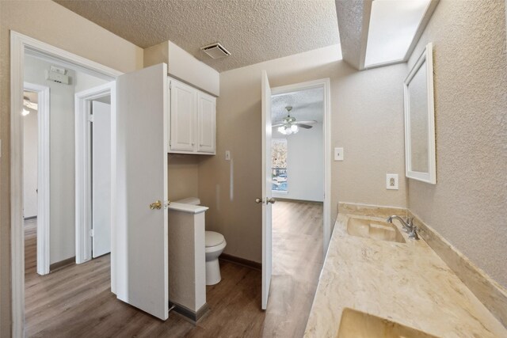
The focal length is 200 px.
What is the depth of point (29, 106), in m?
3.304
